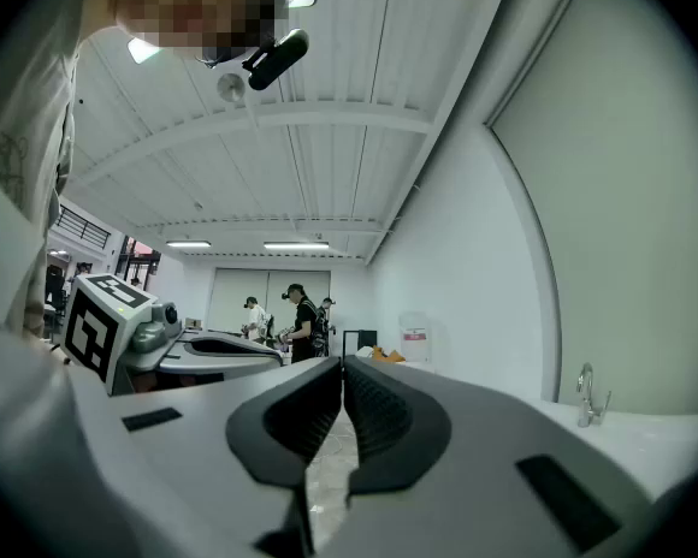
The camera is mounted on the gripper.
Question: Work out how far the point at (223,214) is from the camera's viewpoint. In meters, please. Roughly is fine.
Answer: 2.8

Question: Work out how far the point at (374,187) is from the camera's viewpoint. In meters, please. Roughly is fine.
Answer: 2.2

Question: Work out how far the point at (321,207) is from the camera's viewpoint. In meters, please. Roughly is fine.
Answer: 2.7

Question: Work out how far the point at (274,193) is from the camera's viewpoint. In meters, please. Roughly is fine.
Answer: 2.3

